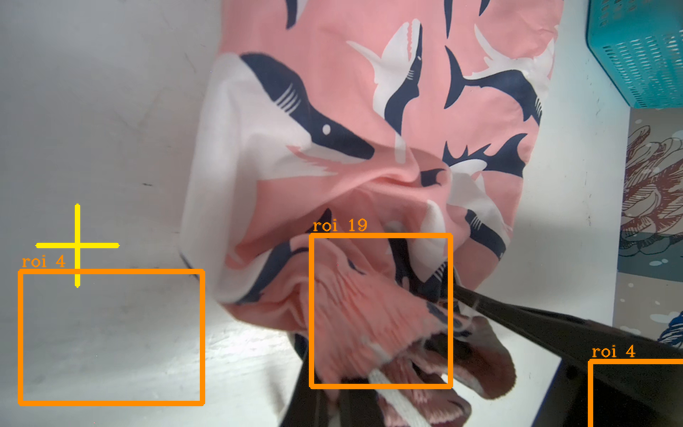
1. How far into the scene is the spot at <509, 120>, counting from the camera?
19.6 cm.
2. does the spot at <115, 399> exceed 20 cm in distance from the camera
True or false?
False.
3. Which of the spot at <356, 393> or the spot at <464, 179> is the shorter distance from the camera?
The spot at <356, 393>.
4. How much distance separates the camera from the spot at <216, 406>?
12.1 cm.
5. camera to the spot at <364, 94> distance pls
13.7 cm.
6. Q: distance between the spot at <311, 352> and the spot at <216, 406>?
8.3 cm.
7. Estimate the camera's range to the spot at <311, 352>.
8.0 cm.
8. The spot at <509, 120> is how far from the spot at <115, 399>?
29.3 cm.
